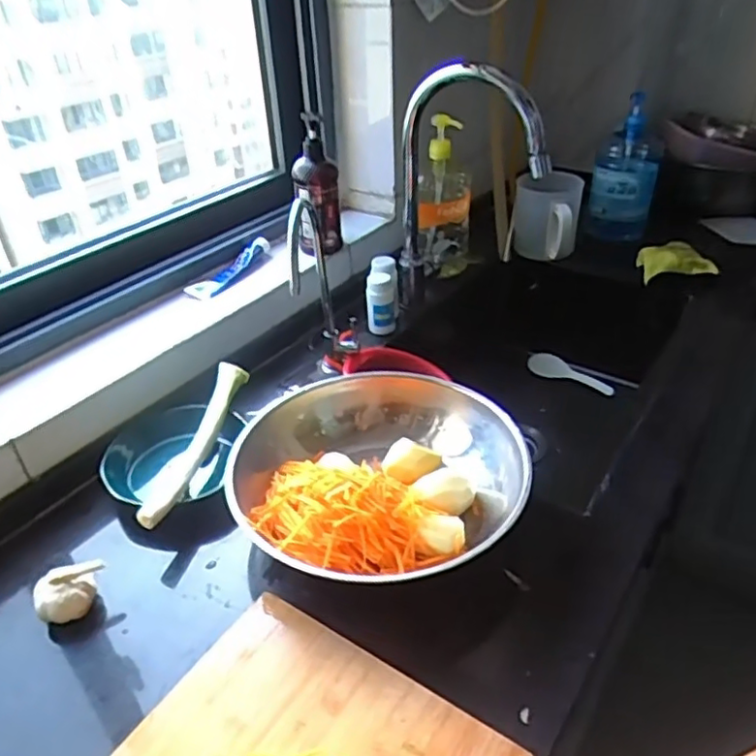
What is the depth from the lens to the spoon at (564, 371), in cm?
124.3
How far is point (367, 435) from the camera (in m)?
0.658
